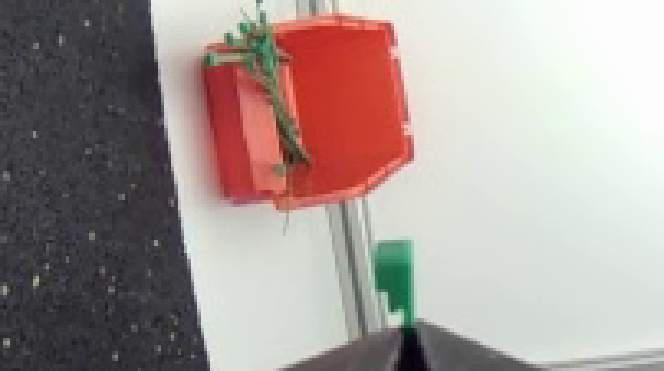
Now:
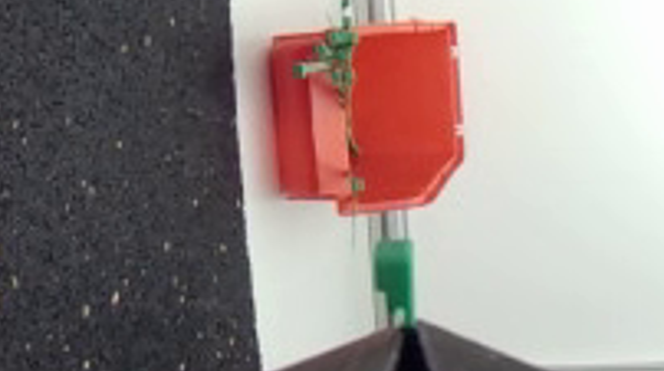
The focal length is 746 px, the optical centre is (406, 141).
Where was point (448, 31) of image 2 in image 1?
[385, 30]
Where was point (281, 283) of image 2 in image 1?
[226, 285]
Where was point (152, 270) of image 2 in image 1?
[77, 258]
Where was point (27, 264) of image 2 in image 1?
out of view
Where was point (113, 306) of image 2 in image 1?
[33, 289]
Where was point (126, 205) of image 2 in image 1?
[44, 193]
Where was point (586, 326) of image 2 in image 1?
[563, 320]
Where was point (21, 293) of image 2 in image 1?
out of view
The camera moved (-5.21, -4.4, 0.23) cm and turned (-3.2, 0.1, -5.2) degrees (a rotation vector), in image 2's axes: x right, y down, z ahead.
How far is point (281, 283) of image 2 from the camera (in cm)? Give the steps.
Same point in image 1: (226, 285)
Lens distortion: small
Without the rotation = (226, 285) rotated by (3.2, -0.1, 5.2) degrees = (216, 226)
Parallax in x = 216 - 281 = -65 px
Pixels from centre = 216 - 406 = -190 px
Depth = (focal length * move right - pixels from centre * move ahead) / parallax = (746 * (-5.21) - (-190) * 0.23) / (-65) = (-3886.66 - (-43.7)) / (-65) = -3842.96 / (-65) = 59.1 cm
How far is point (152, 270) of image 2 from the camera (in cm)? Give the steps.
Same point in image 1: (77, 258)
Lens distortion: too large to triangulate
Depth: about 39.1 cm
